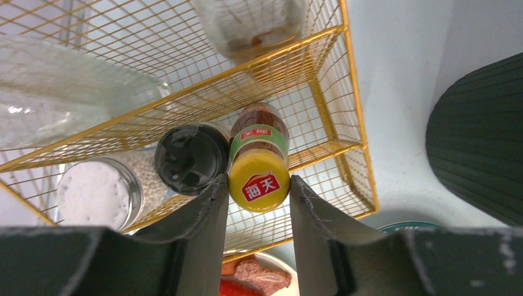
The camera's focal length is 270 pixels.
### Quick one: left or right to line the gripper up with the rack at pixel (144, 34)?
left

### In the wrist camera image, does the rack at pixel (144, 34) need to be moved right or left to be at the yellow-capped bottle at pixel (258, 175)?
right

### Judging by the image, which way, down or up, should the rack at pixel (144, 34) go to reach the yellow-capped bottle at pixel (258, 175)?
down

